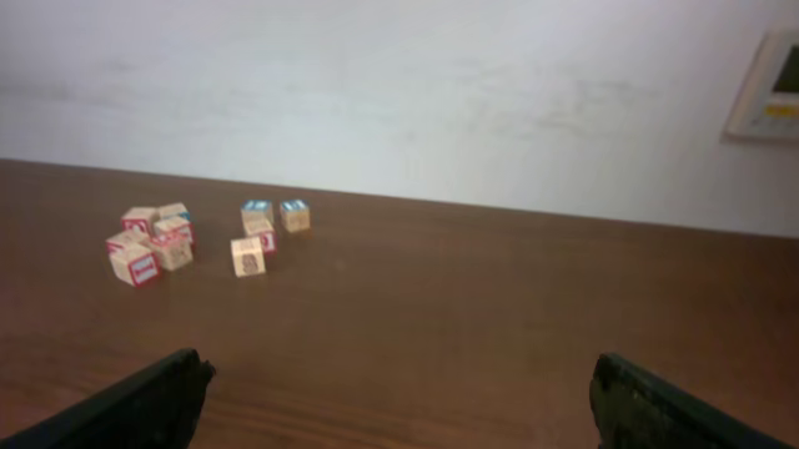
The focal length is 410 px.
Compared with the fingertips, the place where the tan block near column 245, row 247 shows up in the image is higher.
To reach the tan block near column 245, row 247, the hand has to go left.
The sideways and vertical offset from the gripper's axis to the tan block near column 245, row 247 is 0.164 m left and 0.133 m down.
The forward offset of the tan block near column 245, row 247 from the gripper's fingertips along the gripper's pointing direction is 0.312 m.
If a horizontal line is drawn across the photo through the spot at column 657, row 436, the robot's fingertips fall above it.
